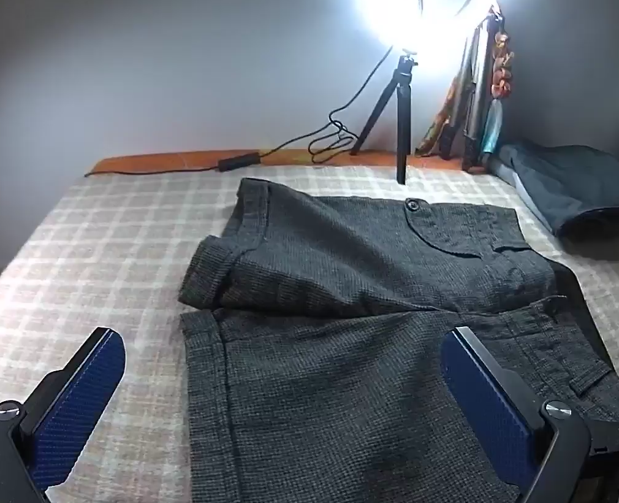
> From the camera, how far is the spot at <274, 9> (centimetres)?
51.1
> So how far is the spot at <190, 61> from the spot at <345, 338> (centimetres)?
51.4
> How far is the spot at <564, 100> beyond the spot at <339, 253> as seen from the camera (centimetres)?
24.6
